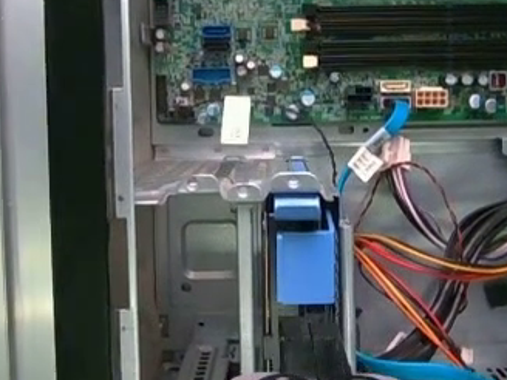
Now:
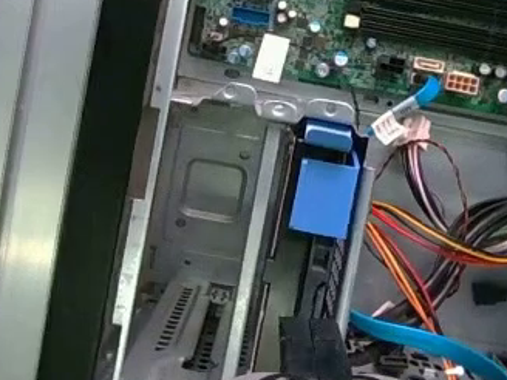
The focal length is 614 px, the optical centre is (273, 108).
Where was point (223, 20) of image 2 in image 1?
[185, 85]
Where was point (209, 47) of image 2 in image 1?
[177, 113]
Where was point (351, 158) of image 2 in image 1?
[325, 221]
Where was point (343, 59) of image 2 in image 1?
[311, 98]
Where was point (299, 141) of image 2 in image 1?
[270, 215]
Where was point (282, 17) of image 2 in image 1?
[241, 70]
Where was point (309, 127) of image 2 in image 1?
[277, 202]
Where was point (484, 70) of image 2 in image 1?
[450, 80]
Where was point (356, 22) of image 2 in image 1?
[314, 61]
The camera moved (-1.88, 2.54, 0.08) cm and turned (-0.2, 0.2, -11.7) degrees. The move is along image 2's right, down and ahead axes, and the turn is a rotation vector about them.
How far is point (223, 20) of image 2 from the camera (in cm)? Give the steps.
In image 1: (185, 85)
Lens distortion: small
Corrected for the turn = (185, 85) rotated by (0.2, -0.2, 11.7) degrees = (190, 65)
Parallax in y = 65 - 20 = 45 px
Pixels from centre = 65 - 108 = -43 px
Depth = (focal length * move down - pixels from centre * move ahead) / parallax = (614 * 2.54 - (-43) * 0.08) / 45 = (1559.56 - (-3.44)) / 45 = 1563 / 45 = 34.7 cm
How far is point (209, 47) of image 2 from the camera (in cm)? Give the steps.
In image 1: (177, 113)
Lens distortion: small
Corrected for the turn = (177, 113) rotated by (0.2, -0.2, 11.7) degrees = (176, 91)
Parallax in y = 91 - 47 = 44 px
Pixels from centre = 91 - 108 = -17 px
Depth = (focal length * move down - pixels from centre * move ahead) / parallax = (614 * 2.54 - (-17) * 0.08) / 44 = (1559.56 - (-1.36)) / 44 = 1560.92 / 44 = 35.5 cm
